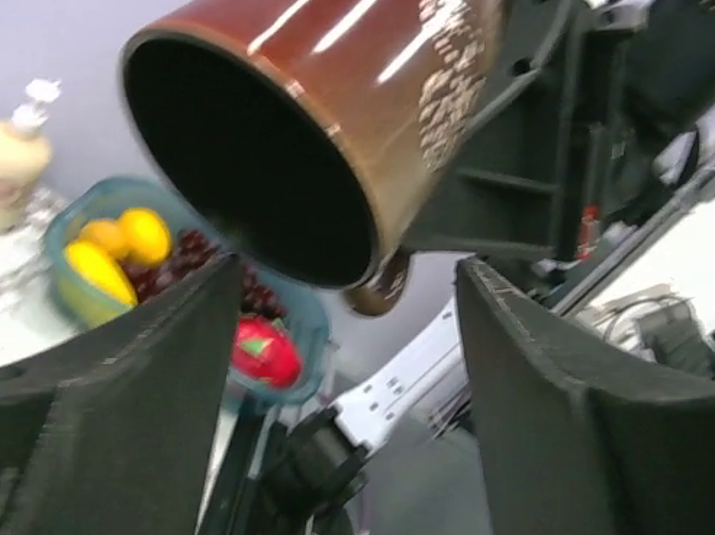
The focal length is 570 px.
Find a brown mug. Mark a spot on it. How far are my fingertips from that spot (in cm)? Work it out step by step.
Where the fingertips would meet: at (346, 268), depth ≈ 14.9 cm
Brown mug: at (300, 99), depth ≈ 8.9 cm
Ahead = object depth − fingertip depth = 8.9 − 14.9 = -6.0 cm
Right of the fingertips ≈ -0.5 cm
Down from the fingertips ≈ -3.4 cm
Straight-line distance = √(ahead² + right² + down²) = √((-6.0)² + (-0.5)² + (-3.4)²) = 6.9 cm
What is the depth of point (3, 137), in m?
0.614
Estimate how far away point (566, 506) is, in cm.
6.9
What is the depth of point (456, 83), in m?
0.120
